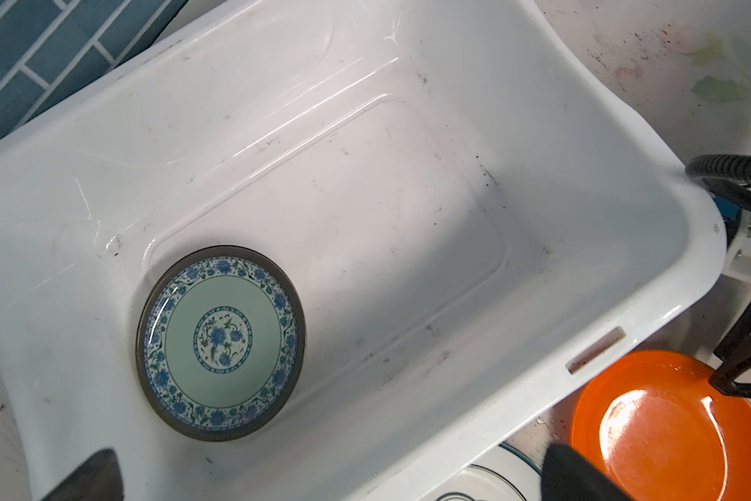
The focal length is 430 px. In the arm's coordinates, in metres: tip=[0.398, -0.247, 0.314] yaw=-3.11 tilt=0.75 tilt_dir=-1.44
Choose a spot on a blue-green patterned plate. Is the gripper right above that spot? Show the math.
Blue-green patterned plate: pixel (224, 329)
Spot straight below the gripper: (352, 379)
Offset right in the image ≈ -0.114 m
Offset up in the image ≈ 0.041 m
Image right, in the arm's axes = (cos(yaw), sin(yaw)) = (cos(-3.11), sin(-3.11)) = (-1.000, -0.032)
Image up, in the arm's axes = (-sin(yaw), cos(yaw)) = (0.032, -1.000)
Move = offset right · image right + offset up · image up = -0.114 · (-1.000, -0.032) + 0.041 · (0.032, -1.000) = (0.115, -0.037) m
New position = tip + move = (0.398, -0.247) + (0.115, -0.037) = (0.513, -0.284) m
Distance to move = √(0.115² + (-0.037)²) = 0.121 m
Lined up (within 0.02 m)? 0.121 ≥ 0.02, so no
